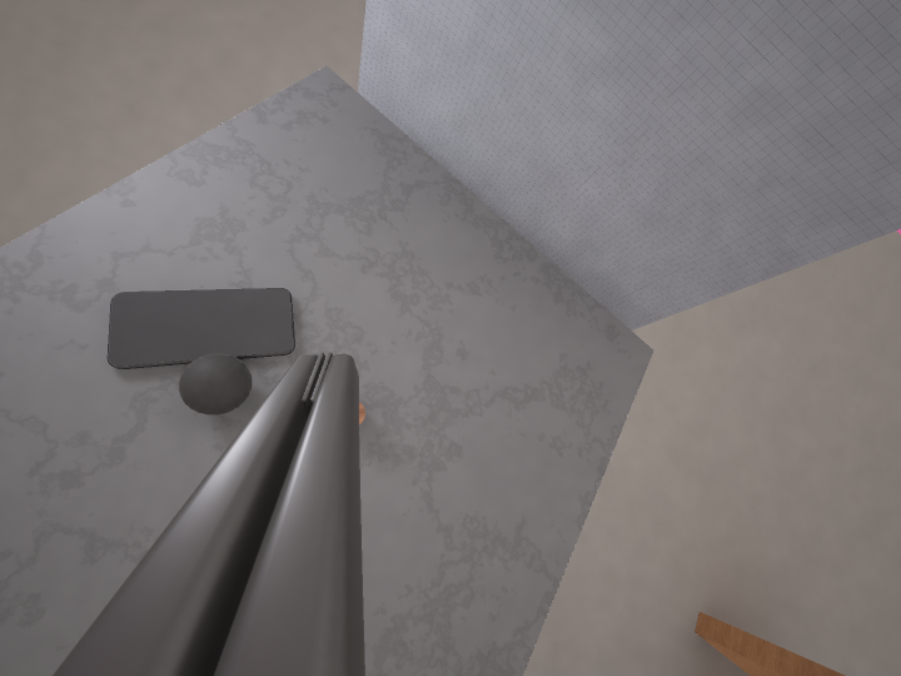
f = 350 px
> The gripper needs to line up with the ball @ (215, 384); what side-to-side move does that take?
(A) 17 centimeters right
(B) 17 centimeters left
B
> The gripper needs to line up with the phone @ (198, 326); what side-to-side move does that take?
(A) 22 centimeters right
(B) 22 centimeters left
B
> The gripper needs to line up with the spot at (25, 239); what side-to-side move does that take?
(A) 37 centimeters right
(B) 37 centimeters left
B
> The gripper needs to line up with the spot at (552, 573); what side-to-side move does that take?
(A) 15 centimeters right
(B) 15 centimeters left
A
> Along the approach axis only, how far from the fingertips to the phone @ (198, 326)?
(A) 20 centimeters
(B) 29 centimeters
A
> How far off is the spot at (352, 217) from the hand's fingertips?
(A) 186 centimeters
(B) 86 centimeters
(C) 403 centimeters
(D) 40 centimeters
D
